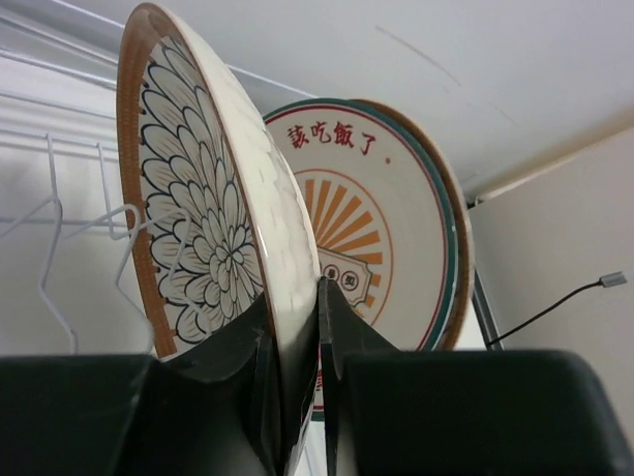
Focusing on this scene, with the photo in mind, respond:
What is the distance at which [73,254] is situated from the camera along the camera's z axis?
0.878 ft

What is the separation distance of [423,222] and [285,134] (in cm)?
11.3

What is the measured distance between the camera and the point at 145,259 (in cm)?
23.3

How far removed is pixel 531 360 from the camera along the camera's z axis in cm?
3.4

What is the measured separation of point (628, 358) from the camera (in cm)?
66.6

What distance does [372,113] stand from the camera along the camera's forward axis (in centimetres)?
23.4

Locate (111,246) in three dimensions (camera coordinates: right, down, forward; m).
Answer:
(-0.145, 0.006, 0.286)

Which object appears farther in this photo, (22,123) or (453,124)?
(453,124)

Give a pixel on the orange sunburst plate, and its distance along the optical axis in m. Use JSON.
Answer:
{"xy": [390, 229], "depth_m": 0.239}

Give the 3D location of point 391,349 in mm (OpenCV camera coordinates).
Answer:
(15, 23, 83)

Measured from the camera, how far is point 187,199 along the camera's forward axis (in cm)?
21.3

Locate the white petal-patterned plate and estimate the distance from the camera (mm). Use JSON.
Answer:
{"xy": [193, 218], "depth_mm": 213}

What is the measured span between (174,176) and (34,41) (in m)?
0.203

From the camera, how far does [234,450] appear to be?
62 millimetres

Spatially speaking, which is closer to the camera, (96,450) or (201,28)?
(96,450)

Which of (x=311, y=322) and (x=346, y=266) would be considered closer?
(x=311, y=322)

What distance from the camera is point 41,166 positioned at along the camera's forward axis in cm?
27.5

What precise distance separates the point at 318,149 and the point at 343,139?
0.021m

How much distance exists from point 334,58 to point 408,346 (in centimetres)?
35.8
